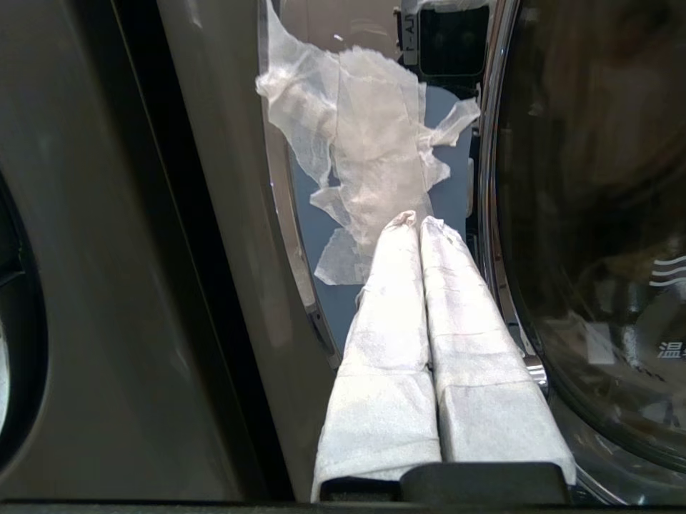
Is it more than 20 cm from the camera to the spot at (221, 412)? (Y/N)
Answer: Y
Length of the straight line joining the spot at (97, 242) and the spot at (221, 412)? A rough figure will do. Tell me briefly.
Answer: Around 16 cm, point to point.
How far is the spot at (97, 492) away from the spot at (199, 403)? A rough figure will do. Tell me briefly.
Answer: Roughly 10 cm in a straight line.
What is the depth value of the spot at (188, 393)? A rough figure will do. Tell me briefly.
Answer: Close to 35 cm.
